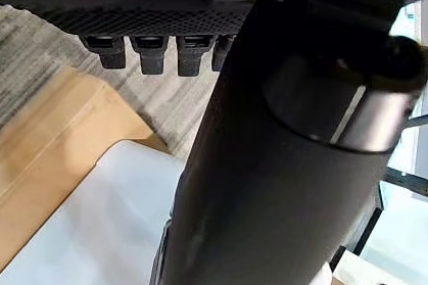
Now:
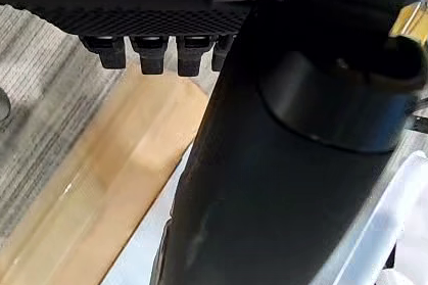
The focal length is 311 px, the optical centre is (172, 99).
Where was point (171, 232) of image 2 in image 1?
on the gripper
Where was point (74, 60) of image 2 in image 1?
out of view
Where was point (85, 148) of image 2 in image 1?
out of view
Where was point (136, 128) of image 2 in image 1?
[48, 127]
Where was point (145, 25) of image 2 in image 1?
on the gripper
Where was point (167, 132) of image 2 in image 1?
[80, 134]
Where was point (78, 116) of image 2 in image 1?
out of view
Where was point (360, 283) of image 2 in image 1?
out of view
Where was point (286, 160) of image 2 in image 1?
on the gripper
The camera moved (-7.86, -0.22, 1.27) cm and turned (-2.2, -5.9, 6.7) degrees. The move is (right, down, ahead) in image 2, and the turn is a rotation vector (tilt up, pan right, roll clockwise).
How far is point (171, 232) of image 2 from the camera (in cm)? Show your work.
In image 1: it moves with the camera, so can't triangulate
Estimated depth ≈ 8.9 cm
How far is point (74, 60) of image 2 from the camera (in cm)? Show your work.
In image 1: out of view, so can't triangulate
Estimated depth ≈ 59.0 cm
